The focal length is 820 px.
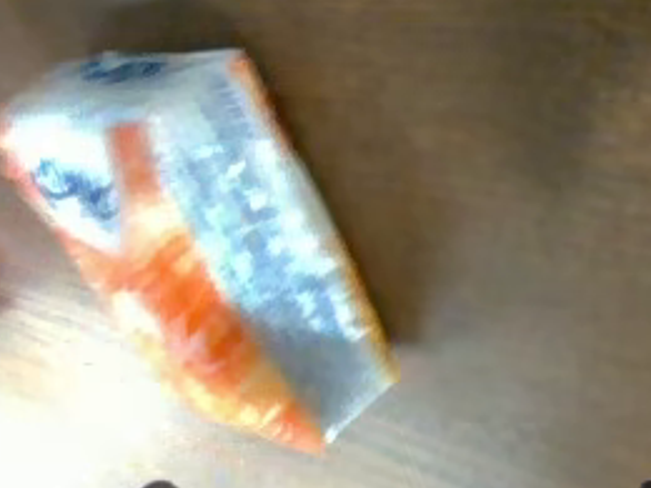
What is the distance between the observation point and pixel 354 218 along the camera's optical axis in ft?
0.478

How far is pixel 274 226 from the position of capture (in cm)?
14.0

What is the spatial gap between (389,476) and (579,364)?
0.086 m

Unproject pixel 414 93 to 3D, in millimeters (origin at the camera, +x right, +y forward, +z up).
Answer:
(13, 117, 22)

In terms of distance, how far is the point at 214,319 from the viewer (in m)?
0.138

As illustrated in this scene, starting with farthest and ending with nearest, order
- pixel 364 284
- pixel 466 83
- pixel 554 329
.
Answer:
pixel 364 284
pixel 554 329
pixel 466 83

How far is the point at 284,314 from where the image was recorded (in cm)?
14.6

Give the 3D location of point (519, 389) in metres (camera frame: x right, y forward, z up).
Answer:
(0.037, 0.150, -0.027)

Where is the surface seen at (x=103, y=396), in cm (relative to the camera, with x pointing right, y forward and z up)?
(-7.9, 30.2, -5.5)

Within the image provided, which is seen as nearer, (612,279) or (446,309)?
(612,279)

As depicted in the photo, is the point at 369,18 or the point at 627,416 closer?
the point at 369,18

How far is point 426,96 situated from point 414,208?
0.023 metres

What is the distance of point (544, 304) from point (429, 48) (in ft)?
0.155

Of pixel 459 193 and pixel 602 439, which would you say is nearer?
pixel 459 193

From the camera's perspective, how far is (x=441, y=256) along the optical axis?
13.8 cm

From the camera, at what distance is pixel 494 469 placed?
17.5 cm

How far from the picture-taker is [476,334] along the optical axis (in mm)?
147

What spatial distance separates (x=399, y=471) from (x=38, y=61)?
0.414 feet

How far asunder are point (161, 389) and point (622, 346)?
0.168m

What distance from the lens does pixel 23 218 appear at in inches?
9.24

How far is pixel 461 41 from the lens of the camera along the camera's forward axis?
107mm

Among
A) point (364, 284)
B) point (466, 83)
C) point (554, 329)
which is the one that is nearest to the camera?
point (466, 83)

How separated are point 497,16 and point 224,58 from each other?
4.8 cm
